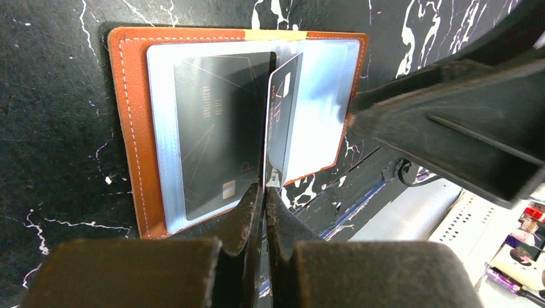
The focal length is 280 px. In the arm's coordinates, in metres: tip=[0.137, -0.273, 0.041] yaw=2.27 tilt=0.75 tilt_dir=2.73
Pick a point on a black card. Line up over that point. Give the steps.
Black card: at (220, 81)
Where the gripper would land: (238, 170)
Error right in the image ≈ -0.006 m
Error up in the image ≈ 0.055 m
Image right, in the arm's axes = (cos(yaw), sin(yaw)) = (cos(2.27), sin(2.27)) = (-0.644, 0.765)
Image up, in the arm's axes = (-sin(yaw), cos(yaw)) = (-0.765, -0.644)
Move = error right × image right + error up × image up = -0.006 × (-0.644, 0.765) + 0.055 × (-0.765, -0.644) = (-0.038, -0.040) m
Target = tip + move = (0.137, -0.273) + (-0.038, -0.040) = (0.099, -0.313) m
Distance to move = √((-0.038)² + (-0.040)²) = 0.055 m
Lined up before the move (within 0.02 m)? 0.055 ≥ 0.02, so no
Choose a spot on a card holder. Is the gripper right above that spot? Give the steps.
Card holder: at (131, 41)
Where the gripper would land: (238, 170)
Error right in the image ≈ -0.042 m
Error up in the image ≈ 0.077 m
Image right, in the arm's axes = (cos(yaw), sin(yaw)) = (cos(2.27), sin(2.27)) = (-0.644, 0.765)
Image up, in the arm's axes = (-sin(yaw), cos(yaw)) = (-0.765, -0.644)
Move = error right × image right + error up × image up = -0.042 × (-0.644, 0.765) + 0.077 × (-0.765, -0.644) = (-0.032, -0.082) m
Target = tip + move = (0.137, -0.273) + (-0.032, -0.082) = (0.105, -0.355) m
Distance to move = √((-0.032)² + (-0.082)²) = 0.088 m
Lined up (within 0.02 m)? 0.088 ≥ 0.02, so no
